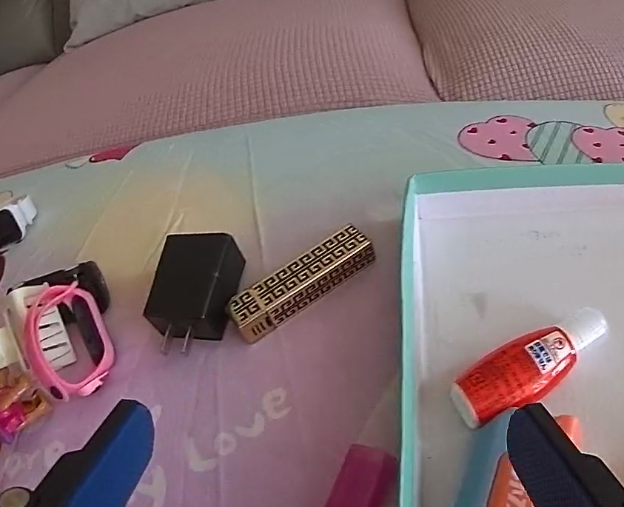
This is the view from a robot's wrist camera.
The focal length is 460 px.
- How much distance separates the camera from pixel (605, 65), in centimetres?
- About 36.2 cm
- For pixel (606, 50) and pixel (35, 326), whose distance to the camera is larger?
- Pixel (606, 50)
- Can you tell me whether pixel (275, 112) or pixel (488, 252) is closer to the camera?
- Pixel (488, 252)
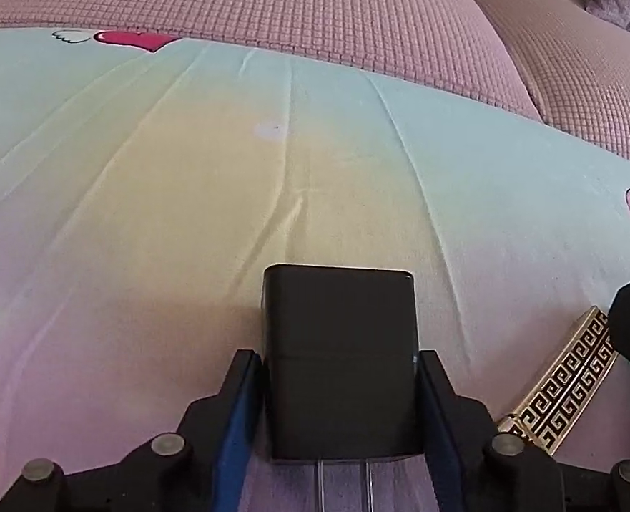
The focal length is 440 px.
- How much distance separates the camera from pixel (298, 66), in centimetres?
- About 22.0 cm
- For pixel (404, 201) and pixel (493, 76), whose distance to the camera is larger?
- Pixel (493, 76)
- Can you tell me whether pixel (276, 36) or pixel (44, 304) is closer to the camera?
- Pixel (44, 304)
